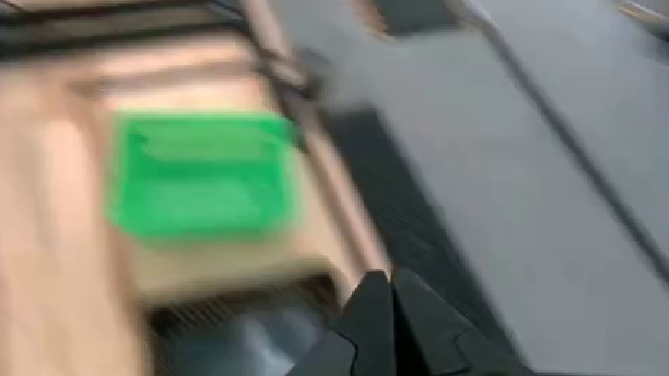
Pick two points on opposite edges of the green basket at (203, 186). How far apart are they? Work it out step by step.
Actual size ≈ 12.2 cm
Edge pixels: (200, 113), (200, 236)
Size in the image = 236 − 113 = 123 px
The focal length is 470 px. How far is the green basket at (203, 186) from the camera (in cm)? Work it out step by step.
Depth = focal length × actual size / size in the image = 470 × 12.2 / 123 = 46.6 cm
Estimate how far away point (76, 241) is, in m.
0.47
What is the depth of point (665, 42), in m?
2.36
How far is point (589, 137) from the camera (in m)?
1.92
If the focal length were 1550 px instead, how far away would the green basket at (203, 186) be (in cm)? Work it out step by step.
Depth = focal length × actual size / size in the image = 1550 × 12.2 / 123 = 153.7 cm
